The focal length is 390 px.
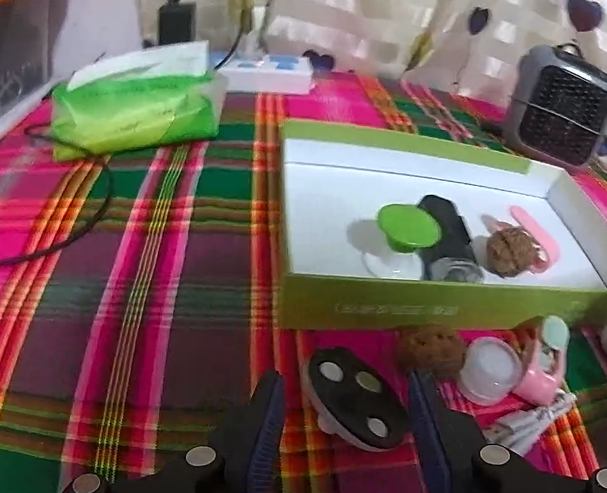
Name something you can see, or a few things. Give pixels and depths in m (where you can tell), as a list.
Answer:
- green-and-white box [441,303]: 0.167 m
- black cable [13,262]
- white jar [489,369]: 0.147 m
- green tissue pack [135,108]: 0.271 m
- power strip [268,69]: 0.388 m

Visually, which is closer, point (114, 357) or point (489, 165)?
point (114, 357)

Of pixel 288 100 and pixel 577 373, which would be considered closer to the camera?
pixel 577 373

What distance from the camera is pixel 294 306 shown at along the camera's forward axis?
0.16 m

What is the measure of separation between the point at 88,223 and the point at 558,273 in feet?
1.01

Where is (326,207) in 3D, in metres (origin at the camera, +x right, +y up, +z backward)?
(0.014, 0.025, -0.247)

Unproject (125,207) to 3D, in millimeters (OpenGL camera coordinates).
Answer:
(-112, 26, -228)

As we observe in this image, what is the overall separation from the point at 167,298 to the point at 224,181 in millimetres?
103

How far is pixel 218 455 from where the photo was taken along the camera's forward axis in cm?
7.5

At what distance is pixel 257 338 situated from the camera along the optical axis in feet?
0.56

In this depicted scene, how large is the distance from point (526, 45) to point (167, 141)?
0.51m

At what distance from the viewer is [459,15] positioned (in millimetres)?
420

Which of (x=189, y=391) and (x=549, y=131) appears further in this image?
(x=549, y=131)

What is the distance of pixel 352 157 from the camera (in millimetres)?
279

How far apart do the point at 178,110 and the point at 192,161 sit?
43mm

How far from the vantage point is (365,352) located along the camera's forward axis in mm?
169

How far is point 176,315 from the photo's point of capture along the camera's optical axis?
0.17 m

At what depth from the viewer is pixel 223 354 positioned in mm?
162
